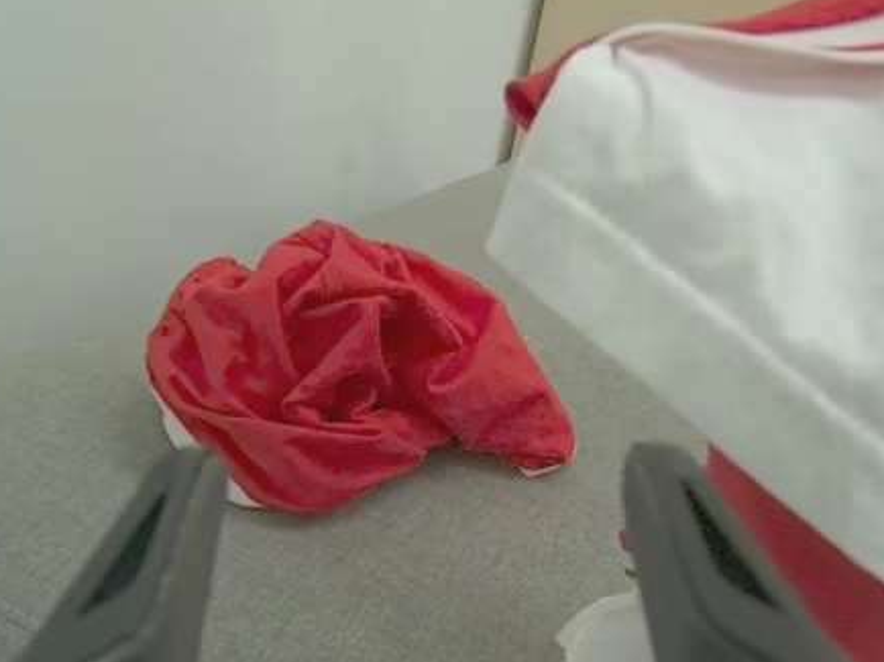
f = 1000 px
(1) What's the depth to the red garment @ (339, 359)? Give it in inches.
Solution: about 15.4 inches
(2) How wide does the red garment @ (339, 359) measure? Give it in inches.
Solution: about 6.1 inches
